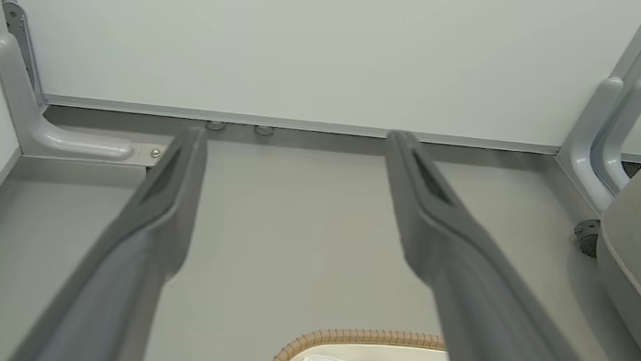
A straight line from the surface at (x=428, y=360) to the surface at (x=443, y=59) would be 0.491 metres long.
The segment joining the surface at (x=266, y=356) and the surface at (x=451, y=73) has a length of 0.543 metres.
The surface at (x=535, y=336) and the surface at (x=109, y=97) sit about 0.810 metres from each other.
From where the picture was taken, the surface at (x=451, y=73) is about 0.776 metres away.
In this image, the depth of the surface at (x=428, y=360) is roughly 0.474 metres.
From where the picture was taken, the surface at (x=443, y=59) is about 0.757 metres away.
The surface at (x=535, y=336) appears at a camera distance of 0.072 metres.
